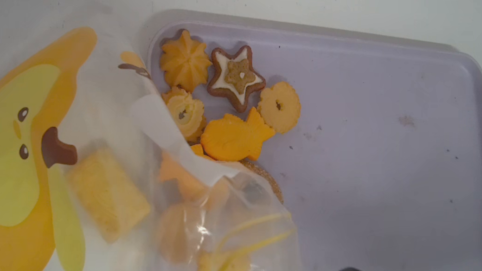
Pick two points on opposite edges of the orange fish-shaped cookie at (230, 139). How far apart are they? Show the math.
Actual span: about 6.4 cm
Opposite edges: (202, 146), (273, 129)
Apparent span = sqrt((273 - 202)^2 + (146 - 129)^2) = 73 px
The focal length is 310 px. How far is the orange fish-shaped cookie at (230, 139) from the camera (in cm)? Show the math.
Depth = focal length * actual span / apparent span = 310 * 6.4 / 73 = 27.2 cm
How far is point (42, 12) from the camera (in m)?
0.235
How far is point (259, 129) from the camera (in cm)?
26.1
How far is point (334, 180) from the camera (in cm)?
29.7
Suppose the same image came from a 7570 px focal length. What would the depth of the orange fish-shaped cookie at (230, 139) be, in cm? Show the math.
Depth = focal length * actual span / apparent span = 7570 * 6.4 / 73 = 663.7 cm
